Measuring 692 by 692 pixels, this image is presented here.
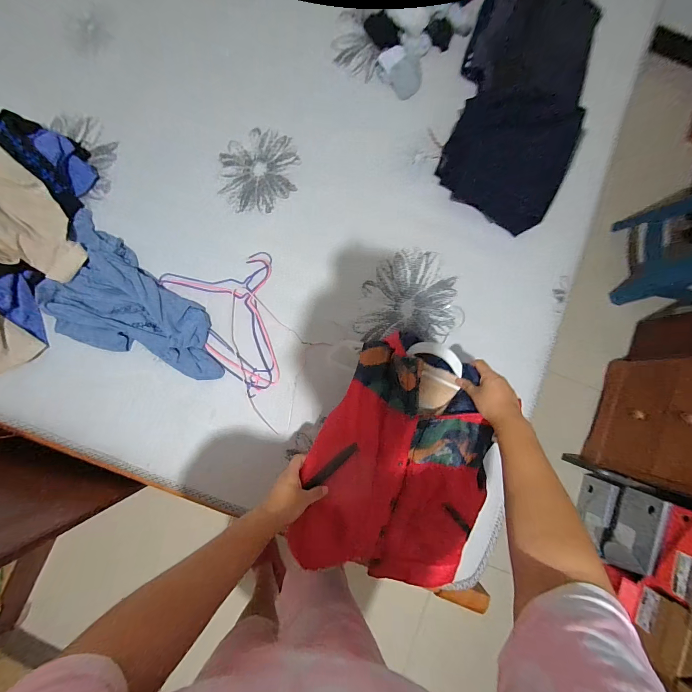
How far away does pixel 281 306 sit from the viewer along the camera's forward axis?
0.782 meters

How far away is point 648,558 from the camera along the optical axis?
3.081 feet

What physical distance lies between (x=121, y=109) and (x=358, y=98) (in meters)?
0.591

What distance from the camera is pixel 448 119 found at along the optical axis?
2.793ft

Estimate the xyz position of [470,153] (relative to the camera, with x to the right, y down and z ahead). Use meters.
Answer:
(0.307, -0.477, 0.798)

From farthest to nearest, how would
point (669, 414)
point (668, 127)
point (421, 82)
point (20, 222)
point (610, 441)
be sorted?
point (668, 127), point (610, 441), point (669, 414), point (421, 82), point (20, 222)

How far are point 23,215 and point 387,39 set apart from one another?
970mm

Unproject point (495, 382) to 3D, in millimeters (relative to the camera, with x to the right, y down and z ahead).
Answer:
(251, 61, 540)

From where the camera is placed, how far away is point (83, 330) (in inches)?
28.59

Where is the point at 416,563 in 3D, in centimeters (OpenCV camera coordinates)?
(15.2, 46.7, 69.1)

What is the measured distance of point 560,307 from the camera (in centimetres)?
80.7

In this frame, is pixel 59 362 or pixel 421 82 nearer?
pixel 59 362

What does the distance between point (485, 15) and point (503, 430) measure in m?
1.051

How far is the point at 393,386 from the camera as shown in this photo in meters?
0.599

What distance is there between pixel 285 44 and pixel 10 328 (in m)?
0.947

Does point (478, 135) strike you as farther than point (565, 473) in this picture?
No

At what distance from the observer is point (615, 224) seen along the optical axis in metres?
1.387

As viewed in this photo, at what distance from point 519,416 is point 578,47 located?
3.152 ft

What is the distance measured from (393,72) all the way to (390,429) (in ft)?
2.911

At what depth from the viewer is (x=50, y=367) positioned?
0.739m

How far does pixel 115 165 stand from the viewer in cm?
78.9

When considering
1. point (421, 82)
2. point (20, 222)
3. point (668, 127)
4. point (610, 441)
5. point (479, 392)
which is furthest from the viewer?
point (668, 127)
